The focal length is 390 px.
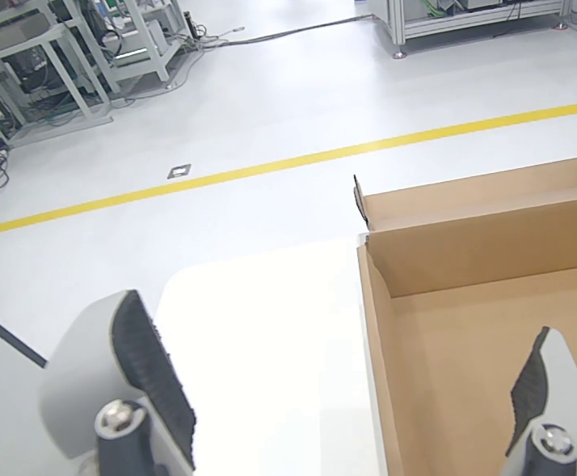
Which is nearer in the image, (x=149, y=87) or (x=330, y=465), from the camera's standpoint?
(x=330, y=465)

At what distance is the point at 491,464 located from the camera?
0.211 meters

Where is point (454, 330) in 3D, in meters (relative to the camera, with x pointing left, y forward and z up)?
(-0.136, 0.298, -0.074)

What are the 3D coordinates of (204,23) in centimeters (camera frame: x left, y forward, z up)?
(92.3, 484.0, 235.7)

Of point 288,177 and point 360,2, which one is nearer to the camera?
point 288,177

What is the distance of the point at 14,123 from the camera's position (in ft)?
12.475

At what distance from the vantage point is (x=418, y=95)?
2.317 metres

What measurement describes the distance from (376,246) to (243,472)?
206mm

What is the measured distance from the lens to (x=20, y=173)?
117.94 inches

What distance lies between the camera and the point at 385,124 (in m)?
2.153

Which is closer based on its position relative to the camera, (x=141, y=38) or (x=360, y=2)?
(x=141, y=38)

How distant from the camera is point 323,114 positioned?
95.74 inches

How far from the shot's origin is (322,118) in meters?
2.389

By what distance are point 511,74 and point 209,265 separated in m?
2.467

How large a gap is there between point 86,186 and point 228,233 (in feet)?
4.039

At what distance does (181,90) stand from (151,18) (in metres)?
0.992

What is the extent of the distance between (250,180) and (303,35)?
2.235 meters

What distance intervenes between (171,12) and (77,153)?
196.4 cm

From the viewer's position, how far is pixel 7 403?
0.501m

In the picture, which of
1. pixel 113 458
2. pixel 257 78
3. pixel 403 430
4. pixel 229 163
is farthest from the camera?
pixel 257 78

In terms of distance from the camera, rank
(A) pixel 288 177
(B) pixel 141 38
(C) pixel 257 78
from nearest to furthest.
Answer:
(A) pixel 288 177, (C) pixel 257 78, (B) pixel 141 38

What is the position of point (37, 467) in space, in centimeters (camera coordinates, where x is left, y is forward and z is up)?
(34.3, 50.3, -30.5)

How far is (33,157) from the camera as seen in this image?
10.332 feet
